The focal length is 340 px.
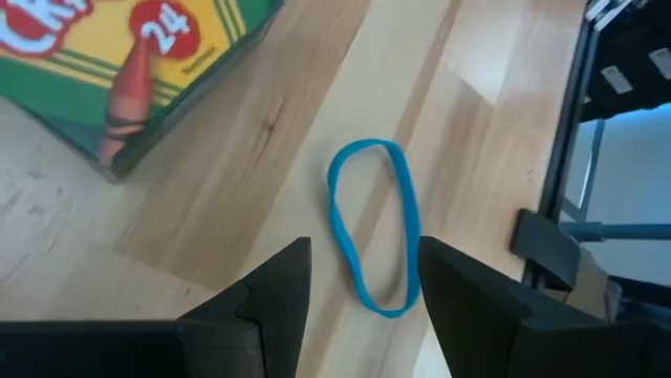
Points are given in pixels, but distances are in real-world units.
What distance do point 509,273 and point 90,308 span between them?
0.182 metres

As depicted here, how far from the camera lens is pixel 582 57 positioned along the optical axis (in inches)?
9.21

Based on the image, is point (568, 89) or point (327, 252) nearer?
point (327, 252)

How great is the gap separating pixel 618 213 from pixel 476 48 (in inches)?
86.82

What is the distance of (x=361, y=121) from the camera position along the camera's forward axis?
0.471 feet

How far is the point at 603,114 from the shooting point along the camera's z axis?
433 millimetres

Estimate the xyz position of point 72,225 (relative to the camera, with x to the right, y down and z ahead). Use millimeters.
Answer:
(-75, 9, 95)

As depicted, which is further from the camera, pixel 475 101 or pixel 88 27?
pixel 475 101

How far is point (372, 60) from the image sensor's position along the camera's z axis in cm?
14.9

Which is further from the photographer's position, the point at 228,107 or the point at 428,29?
the point at 428,29

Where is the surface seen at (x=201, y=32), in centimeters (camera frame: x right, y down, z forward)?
(-3.6, -4.2, 8.9)

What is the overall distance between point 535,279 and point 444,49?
5.30 inches

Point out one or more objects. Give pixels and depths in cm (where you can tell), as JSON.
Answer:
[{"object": "blue rubber band", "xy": [372, 227]}, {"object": "bench", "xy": [263, 189], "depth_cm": 12.2}]

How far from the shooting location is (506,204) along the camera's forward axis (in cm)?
18.2

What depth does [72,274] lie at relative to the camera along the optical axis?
0.094m

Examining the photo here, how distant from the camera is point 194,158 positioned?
11.2 centimetres

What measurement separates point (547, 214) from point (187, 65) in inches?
8.00

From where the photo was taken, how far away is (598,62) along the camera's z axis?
37.4 cm
